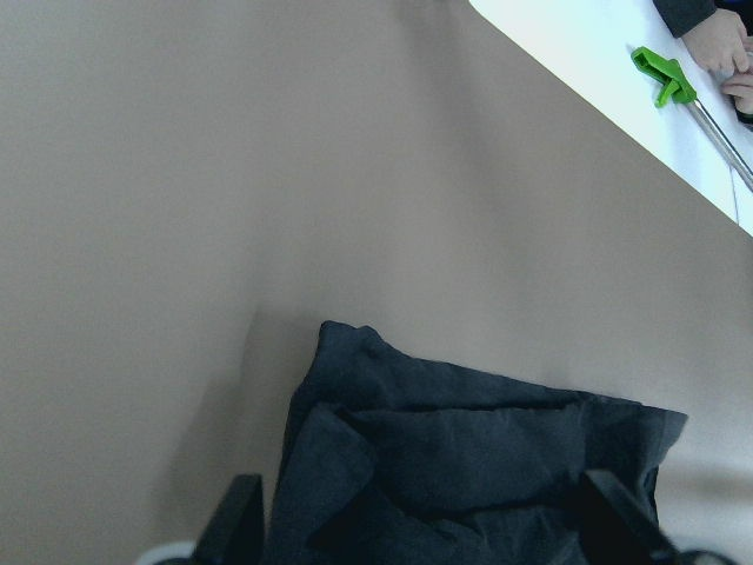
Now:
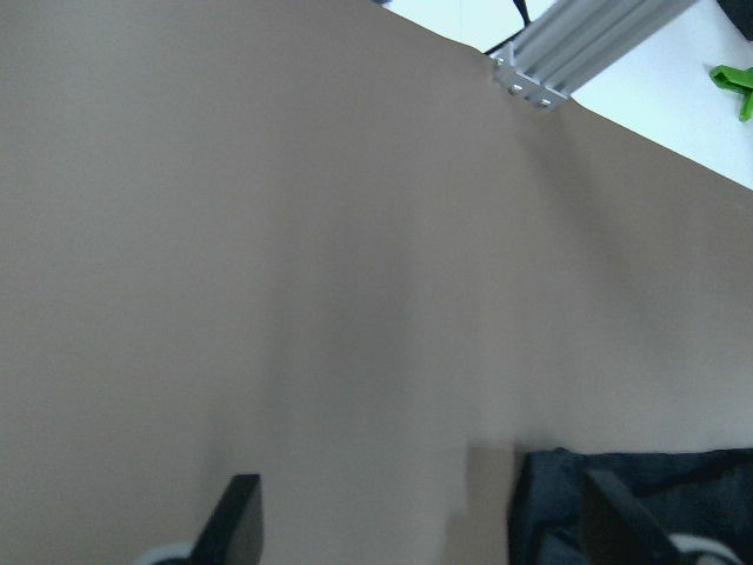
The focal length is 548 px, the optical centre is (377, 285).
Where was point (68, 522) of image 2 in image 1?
out of view
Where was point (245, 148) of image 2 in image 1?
out of view
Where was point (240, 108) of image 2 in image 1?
out of view
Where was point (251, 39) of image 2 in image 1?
out of view
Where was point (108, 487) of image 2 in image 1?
out of view
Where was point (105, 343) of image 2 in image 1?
out of view
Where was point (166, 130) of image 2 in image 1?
out of view
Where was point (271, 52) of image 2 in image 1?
out of view
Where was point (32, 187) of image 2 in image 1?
out of view
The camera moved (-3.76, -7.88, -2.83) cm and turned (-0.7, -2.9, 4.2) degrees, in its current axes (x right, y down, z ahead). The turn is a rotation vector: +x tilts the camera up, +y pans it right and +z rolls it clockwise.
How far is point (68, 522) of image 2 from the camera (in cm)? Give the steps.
In image 1: out of view, so can't triangulate
Depth ≈ 22.1 cm
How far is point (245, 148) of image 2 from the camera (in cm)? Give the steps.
In image 1: out of view, so can't triangulate
Depth ≈ 33.3 cm
